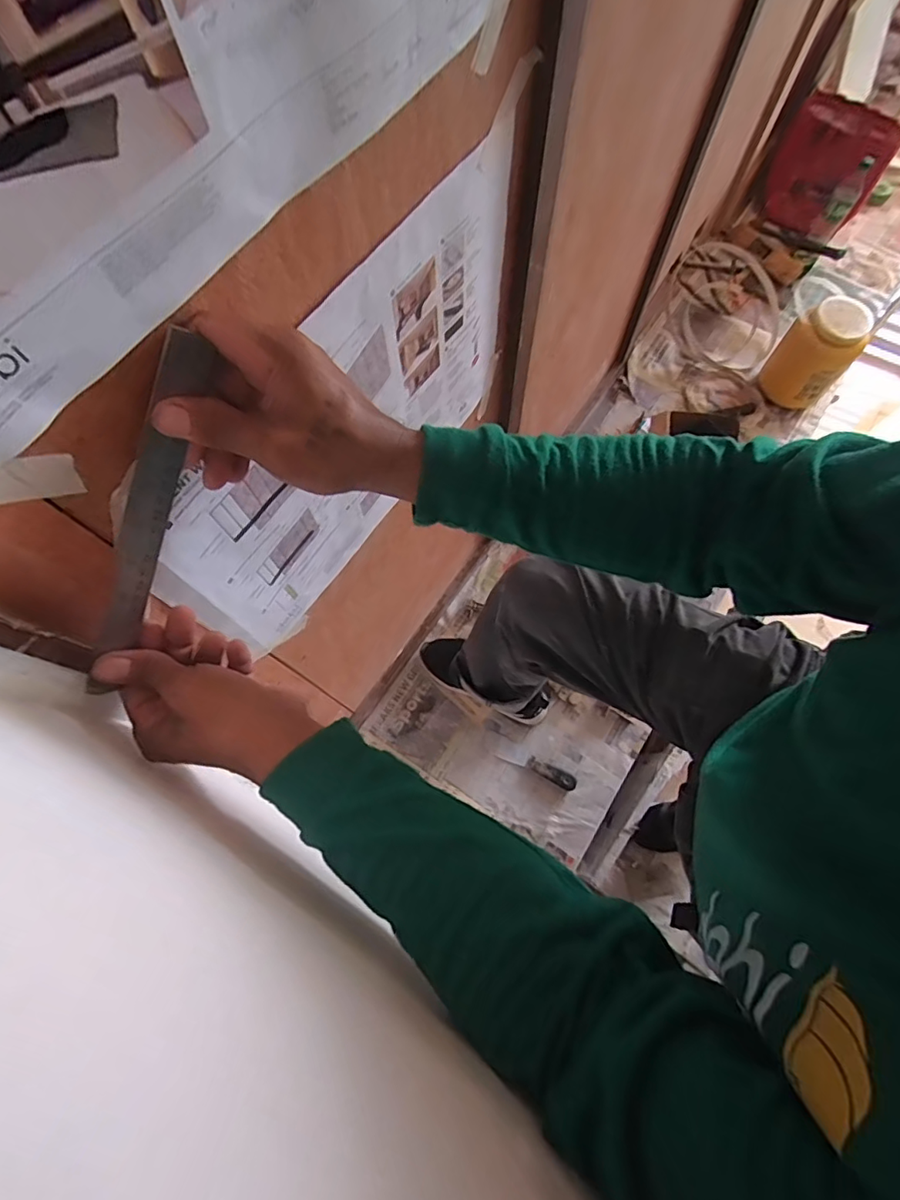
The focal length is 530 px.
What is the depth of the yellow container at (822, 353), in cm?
123.4
